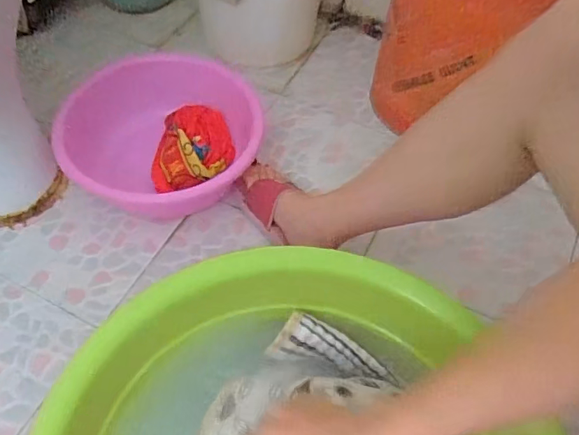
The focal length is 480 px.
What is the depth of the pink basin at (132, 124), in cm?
84.3
